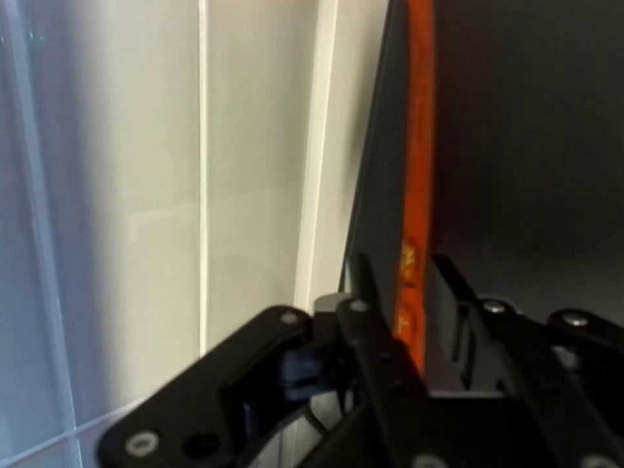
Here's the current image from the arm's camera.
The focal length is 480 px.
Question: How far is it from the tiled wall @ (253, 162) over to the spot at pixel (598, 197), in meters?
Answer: 0.26 m.

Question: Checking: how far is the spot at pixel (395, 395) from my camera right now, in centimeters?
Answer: 9 cm.

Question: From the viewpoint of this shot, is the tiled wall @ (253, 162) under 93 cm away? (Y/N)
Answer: Y.

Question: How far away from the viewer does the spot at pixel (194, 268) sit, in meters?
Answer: 0.36 m.

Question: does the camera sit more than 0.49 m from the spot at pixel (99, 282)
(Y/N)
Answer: N.

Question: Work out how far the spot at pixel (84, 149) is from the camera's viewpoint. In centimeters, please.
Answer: 28 cm.

